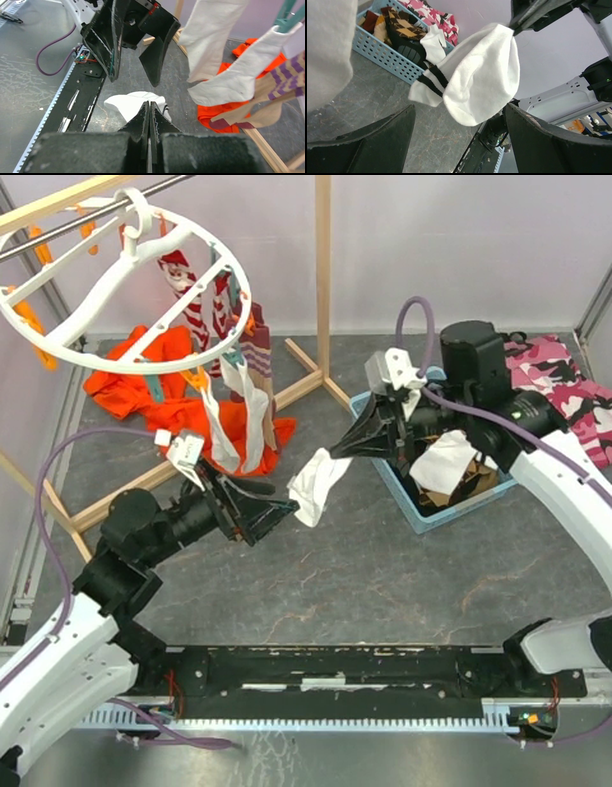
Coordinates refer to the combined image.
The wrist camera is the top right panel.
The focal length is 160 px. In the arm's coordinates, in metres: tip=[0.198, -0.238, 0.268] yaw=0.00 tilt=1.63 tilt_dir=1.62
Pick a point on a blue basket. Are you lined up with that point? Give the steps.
Blue basket: pixel (379, 54)
Going straight down, the gripper lands at: (377, 170)
Gap right in the picture ≈ -0.098 m
Gap up in the picture ≈ 0.240 m
Picture right, in the arm's axes = (cos(yaw), sin(yaw)) = (cos(0.00), sin(0.00)) = (1.000, 0.000)
Picture up, in the arm's axes = (-sin(yaw), cos(yaw)) = (0.000, 1.000)
Move = gap right * picture right + gap up * picture up = -0.098 * (1.000, 0.000) + 0.240 * (0.000, 1.000) = (-0.098, 0.240) m
Target = tip + move = (0.198, -0.238) + (-0.098, 0.240) = (0.100, 0.002) m
Length of the move = sqrt((-0.098)^2 + 0.240^2) = 0.259 m
Lined up (within 0.02 m)? 0.259 >= 0.02, so no
